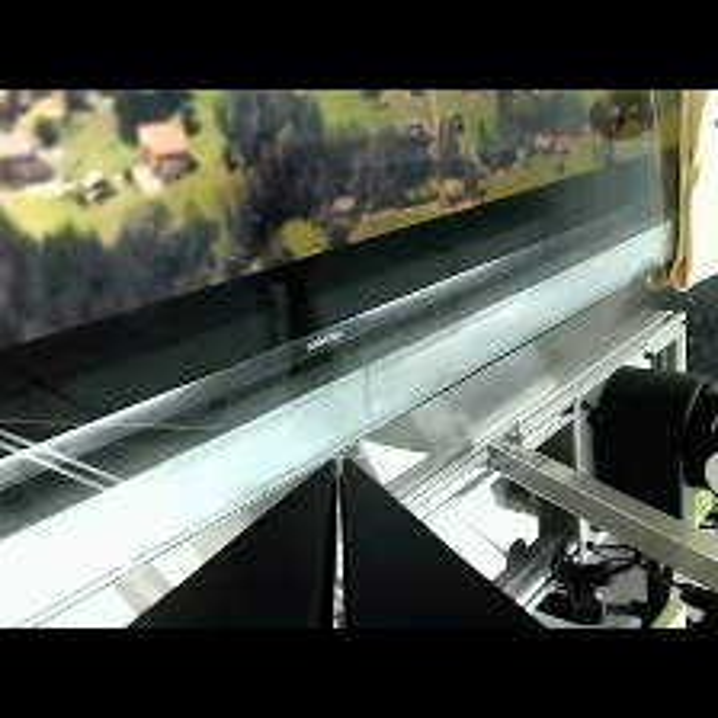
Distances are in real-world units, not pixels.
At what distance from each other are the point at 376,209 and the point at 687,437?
13.24 inches

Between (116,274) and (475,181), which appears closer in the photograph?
(116,274)

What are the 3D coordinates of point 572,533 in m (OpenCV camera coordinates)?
(0.209, 0.143, 0.679)

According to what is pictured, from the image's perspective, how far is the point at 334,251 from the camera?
17.61 inches

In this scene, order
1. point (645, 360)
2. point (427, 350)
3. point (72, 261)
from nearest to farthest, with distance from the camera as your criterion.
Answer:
point (72, 261)
point (427, 350)
point (645, 360)

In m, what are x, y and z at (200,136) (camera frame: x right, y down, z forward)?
(-0.064, -0.113, 0.370)

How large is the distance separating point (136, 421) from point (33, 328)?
0.219 feet

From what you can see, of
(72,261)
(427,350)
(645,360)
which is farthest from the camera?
(645,360)

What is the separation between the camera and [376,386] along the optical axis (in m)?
0.47

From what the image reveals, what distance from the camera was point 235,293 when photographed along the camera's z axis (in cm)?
39.8

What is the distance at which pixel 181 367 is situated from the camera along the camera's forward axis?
0.38m

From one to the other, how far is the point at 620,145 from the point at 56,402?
0.56 metres

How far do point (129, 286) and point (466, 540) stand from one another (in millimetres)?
334

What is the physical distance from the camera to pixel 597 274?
673 mm

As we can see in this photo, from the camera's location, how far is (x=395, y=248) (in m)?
0.48

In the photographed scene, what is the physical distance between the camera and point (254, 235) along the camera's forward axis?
402mm

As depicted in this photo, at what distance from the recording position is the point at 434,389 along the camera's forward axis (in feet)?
1.66

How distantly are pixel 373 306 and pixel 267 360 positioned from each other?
91 millimetres

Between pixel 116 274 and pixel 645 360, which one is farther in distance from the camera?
pixel 645 360

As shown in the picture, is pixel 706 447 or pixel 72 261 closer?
pixel 72 261

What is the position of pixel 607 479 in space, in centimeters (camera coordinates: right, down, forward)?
(23.7, 9.4, 66.9)

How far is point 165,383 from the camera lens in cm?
37.3

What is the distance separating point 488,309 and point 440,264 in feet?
0.20
